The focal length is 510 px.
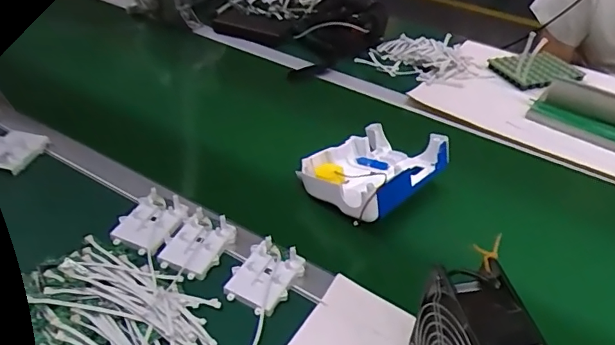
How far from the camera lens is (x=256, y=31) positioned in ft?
3.413

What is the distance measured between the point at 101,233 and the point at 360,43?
2.070 feet

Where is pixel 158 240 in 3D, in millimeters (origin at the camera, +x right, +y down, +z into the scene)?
(-175, 80, 596)

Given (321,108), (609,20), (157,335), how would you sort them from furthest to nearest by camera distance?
(609,20)
(321,108)
(157,335)

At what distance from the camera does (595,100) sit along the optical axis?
85.9 centimetres

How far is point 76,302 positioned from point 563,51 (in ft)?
3.690

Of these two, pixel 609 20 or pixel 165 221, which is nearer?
pixel 165 221

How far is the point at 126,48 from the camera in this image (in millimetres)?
1109

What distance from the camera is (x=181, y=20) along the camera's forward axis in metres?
1.033

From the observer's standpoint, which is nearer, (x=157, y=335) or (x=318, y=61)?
(x=157, y=335)

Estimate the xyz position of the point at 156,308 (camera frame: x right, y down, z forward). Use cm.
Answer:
(-15.5, 13.9, 52.0)

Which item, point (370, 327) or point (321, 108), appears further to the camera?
point (321, 108)

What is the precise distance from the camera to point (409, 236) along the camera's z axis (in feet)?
2.200

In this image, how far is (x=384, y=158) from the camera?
740mm

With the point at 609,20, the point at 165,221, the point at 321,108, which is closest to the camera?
the point at 165,221

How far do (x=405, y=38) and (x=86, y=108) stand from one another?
0.686m

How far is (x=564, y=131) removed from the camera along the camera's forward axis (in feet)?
2.784

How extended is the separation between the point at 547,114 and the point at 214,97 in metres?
0.650

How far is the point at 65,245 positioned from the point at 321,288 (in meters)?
0.294

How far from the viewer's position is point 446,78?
0.963 metres

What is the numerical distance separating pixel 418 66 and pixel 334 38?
173mm

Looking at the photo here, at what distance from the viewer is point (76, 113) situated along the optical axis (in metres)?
1.042

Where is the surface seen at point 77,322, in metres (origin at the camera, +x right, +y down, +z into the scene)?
(-0.227, 0.149, 0.502)
